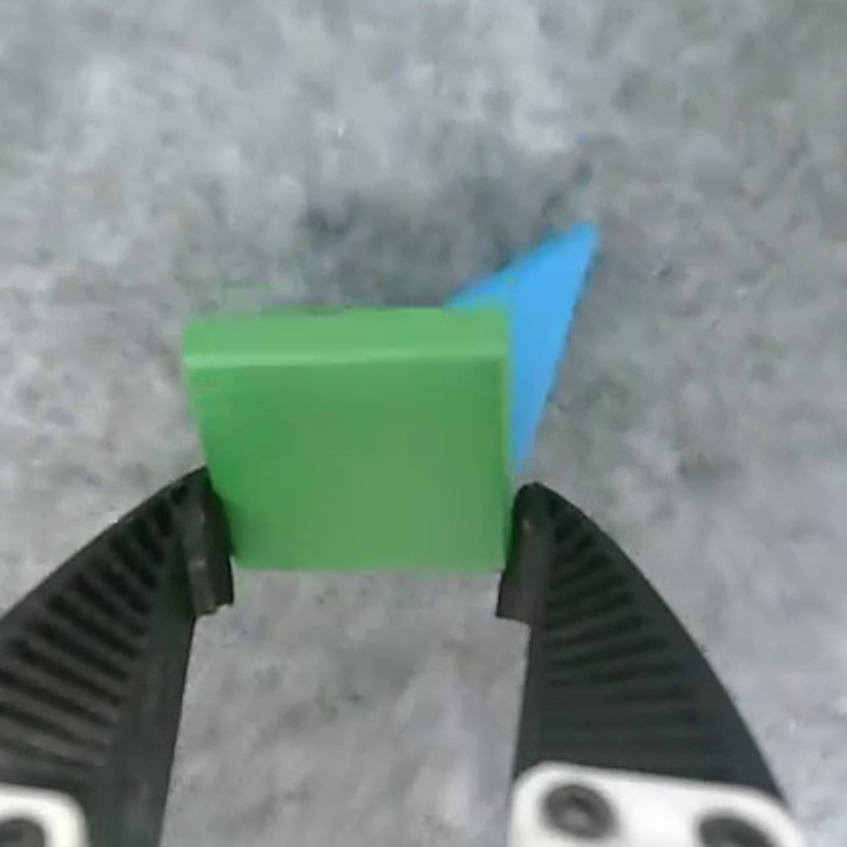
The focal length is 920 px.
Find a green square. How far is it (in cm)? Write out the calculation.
Location: (347, 432)
Endpoints: (203, 440), (505, 440)
Size in pixels = 505 - 203 = 302 px
Physical size ~ 3.6 cm
Depth = focal length * physical size / size in pixels = 920 * 3.6 / 302 = 11.0 cm
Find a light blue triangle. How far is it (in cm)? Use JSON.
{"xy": [540, 309], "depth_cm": 12.1}
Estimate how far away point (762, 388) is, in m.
0.14
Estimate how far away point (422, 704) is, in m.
0.16
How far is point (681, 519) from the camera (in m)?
0.15
